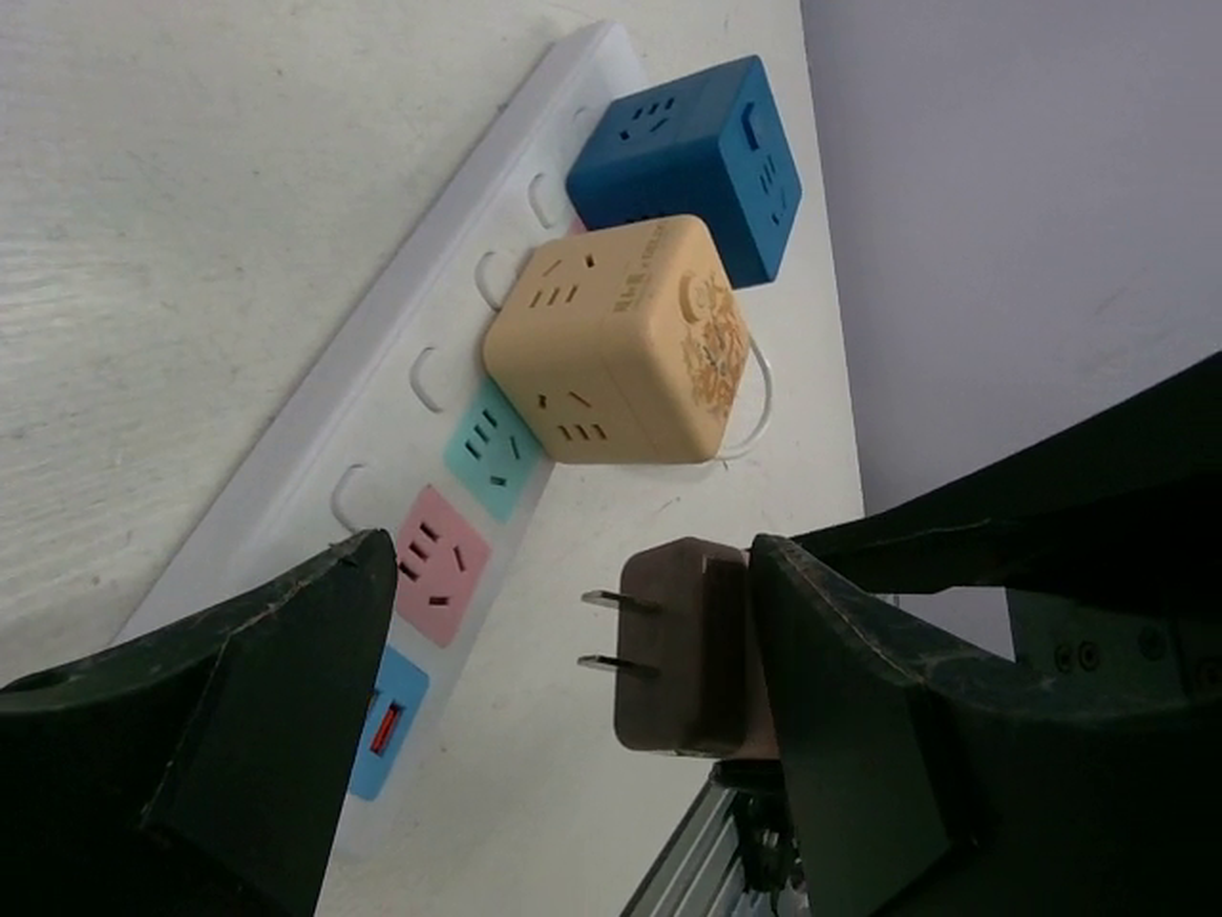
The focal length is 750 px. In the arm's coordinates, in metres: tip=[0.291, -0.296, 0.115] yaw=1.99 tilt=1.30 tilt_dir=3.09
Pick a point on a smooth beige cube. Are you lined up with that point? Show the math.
Smooth beige cube: pixel (617, 342)
Going straight down, the gripper lands at: (278, 556)
Gap right in the picture ~ 0.038 m
Gap up in the picture ~ 0.055 m
Picture right, in the arm's axes = (cos(yaw), sin(yaw)) = (cos(1.99), sin(1.99)) = (-0.407, 0.913)
Picture up, in the arm's axes = (-sin(yaw), cos(yaw)) = (-0.913, -0.407)
Move = gap right * picture right + gap up * picture up = 0.038 * (-0.407, 0.913) + 0.055 * (-0.913, -0.407) = (-0.066, 0.012) m
Goal = tip + move = (0.291, -0.296) + (-0.066, 0.012) = (0.225, -0.284) m
Length of the move = sqrt((-0.066)**2 + 0.012**2) = 0.067 m
Lined up (within 0.02 m)? 0.067 >= 0.02, so no
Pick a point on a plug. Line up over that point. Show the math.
Plug: pixel (684, 663)
Going straight down, the gripper lands at: (278, 556)
Gap right in the picture ~ 0.008 m
Gap up in the picture ~ -0.021 m
Picture right, in the arm's axes = (cos(yaw), sin(yaw)) = (cos(1.99), sin(1.99)) = (-0.407, 0.913)
Picture up, in the arm's axes = (-sin(yaw), cos(yaw)) = (-0.913, -0.407)
Move = gap right * picture right + gap up * picture up = 0.008 * (-0.407, 0.913) + (-0.021) * (-0.913, -0.407) = (0.016, 0.016) m
Goal = tip + move = (0.291, -0.296) + (0.016, 0.016) = (0.307, -0.280) m
Length of the move = sqrt(0.016**2 + 0.016**2) = 0.023 m
Already lined up (within 0.02 m)? 0.023 >= 0.02, so no
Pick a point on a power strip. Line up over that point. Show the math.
Power strip: pixel (396, 438)
Going straight down, the gripper lands at: (278, 556)
Gap right in the picture ~ 0.011 m
Gap up in the picture ~ 0.031 m
Picture right, in the arm's axes = (cos(yaw), sin(yaw)) = (cos(1.99), sin(1.99)) = (-0.407, 0.913)
Picture up, in the arm's axes = (-sin(yaw), cos(yaw)) = (-0.913, -0.407)
Move = gap right * picture right + gap up * picture up = 0.011 * (-0.407, 0.913) + 0.031 * (-0.913, -0.407) = (-0.033, -0.003) m
Goal = tip + move = (0.291, -0.296) + (-0.033, -0.003) = (0.258, -0.299) m
Length of the move = sqrt((-0.033)**2 + (-0.003)**2) = 0.033 m
Already lined up (within 0.02 m)? 0.033 >= 0.02, so no
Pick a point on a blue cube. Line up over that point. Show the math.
Blue cube: pixel (694, 144)
Going straight down, the gripper lands at: (278, 556)
Gap right in the picture ~ 0.075 m
Gap up in the picture ~ 0.130 m
Picture right, in the arm's axes = (cos(yaw), sin(yaw)) = (cos(1.99), sin(1.99)) = (-0.407, 0.913)
Picture up, in the arm's axes = (-sin(yaw), cos(yaw)) = (-0.913, -0.407)
Move = gap right * picture right + gap up * picture up = 0.075 * (-0.407, 0.913) + 0.130 * (-0.913, -0.407) = (-0.149, 0.016) m
Goal = tip + move = (0.291, -0.296) + (-0.149, 0.016) = (0.142, -0.280) m
Length of the move = sqrt((-0.149)**2 + 0.016**2) = 0.150 m
Already lined up (within 0.02 m)? 0.150 >= 0.02, so no
